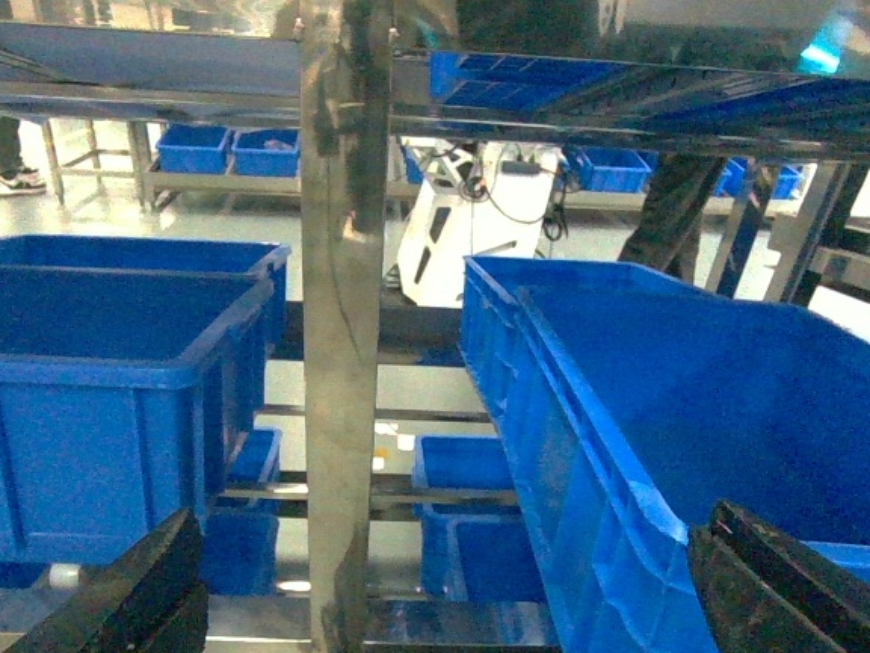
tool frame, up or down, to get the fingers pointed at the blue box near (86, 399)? down
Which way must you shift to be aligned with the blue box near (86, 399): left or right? left
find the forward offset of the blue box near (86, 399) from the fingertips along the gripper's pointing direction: about 11.1 inches
